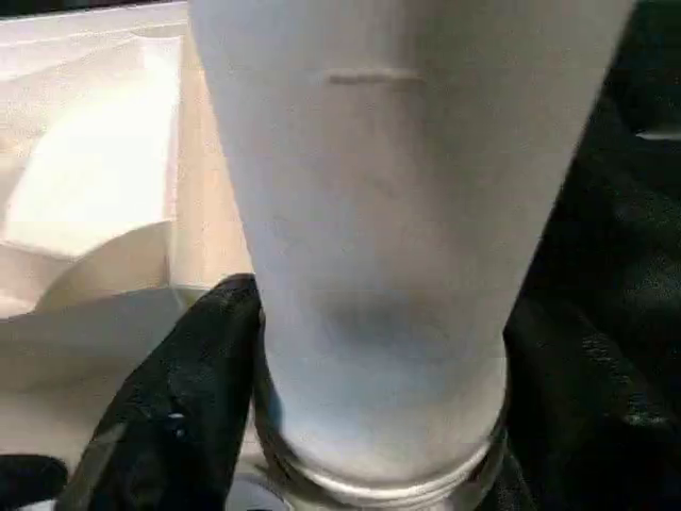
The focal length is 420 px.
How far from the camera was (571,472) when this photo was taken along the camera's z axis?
0.064 m

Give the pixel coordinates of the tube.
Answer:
[394, 213]

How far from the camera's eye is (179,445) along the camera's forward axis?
0.065 metres

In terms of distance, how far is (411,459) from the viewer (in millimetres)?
78

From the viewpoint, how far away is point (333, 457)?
7.9 centimetres

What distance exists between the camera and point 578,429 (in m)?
0.065

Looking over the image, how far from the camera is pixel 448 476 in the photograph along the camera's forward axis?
7.9 cm

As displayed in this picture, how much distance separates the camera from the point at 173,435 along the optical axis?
6.5 centimetres

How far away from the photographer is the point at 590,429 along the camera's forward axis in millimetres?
63
